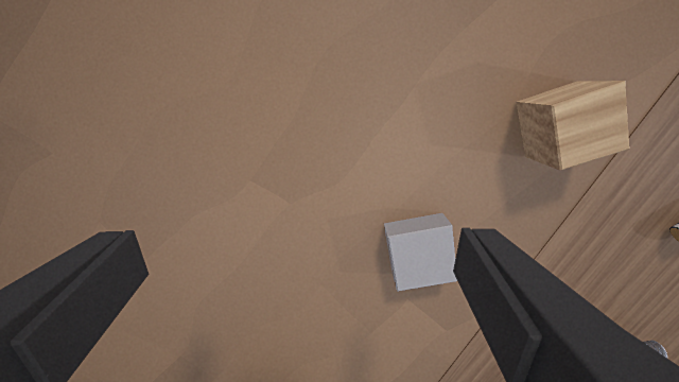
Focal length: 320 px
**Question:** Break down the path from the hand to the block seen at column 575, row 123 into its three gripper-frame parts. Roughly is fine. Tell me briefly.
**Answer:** Move the gripper 4 inches right, 1 inch up and 3 inches forward.

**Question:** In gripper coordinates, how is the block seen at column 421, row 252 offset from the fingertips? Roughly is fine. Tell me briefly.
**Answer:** 2 inches right, 2 inches down and 3 inches forward, gripper frame.

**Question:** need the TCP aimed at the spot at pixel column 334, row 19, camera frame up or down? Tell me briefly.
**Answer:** Go up.

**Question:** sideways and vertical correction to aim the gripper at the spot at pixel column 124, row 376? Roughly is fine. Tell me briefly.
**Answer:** Roughly 5 inches left and 6 inches down.

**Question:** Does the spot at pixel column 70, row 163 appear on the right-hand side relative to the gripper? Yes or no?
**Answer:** no

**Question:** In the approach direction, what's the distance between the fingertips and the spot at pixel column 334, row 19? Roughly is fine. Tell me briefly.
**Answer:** The spot at pixel column 334, row 19: 4 inches.

